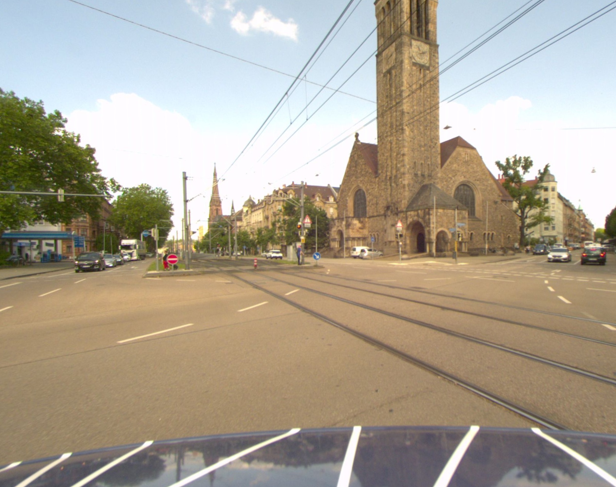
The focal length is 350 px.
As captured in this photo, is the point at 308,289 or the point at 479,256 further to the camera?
the point at 479,256

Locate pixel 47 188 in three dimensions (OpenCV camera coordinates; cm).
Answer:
(-2795, -599, 4310)

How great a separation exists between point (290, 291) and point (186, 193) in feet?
57.9

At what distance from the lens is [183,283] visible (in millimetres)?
18951

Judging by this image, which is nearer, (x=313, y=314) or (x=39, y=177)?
(x=313, y=314)

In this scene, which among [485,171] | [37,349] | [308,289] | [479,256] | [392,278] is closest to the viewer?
[37,349]

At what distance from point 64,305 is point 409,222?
4234 cm

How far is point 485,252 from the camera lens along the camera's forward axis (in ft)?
182

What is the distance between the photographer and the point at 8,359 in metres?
6.35

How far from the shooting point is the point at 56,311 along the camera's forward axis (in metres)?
11.5

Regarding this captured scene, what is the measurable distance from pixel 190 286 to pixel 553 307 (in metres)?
14.7

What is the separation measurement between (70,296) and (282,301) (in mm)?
10070

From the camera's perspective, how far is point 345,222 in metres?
59.3

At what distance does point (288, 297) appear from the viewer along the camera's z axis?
11.9 meters

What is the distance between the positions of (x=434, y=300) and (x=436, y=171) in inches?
1781

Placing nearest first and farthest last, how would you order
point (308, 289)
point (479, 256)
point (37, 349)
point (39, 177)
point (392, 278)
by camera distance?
1. point (37, 349)
2. point (308, 289)
3. point (392, 278)
4. point (39, 177)
5. point (479, 256)

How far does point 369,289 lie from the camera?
14487mm

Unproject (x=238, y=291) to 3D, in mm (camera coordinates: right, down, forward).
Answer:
(-2591, 1898, 14297)

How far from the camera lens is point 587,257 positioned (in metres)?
25.7

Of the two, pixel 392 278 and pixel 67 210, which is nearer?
pixel 392 278

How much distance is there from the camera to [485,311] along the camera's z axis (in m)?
8.81

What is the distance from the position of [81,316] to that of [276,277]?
10.6 meters

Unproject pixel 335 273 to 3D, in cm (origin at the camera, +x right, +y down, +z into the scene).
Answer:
(196, 188, 2199)
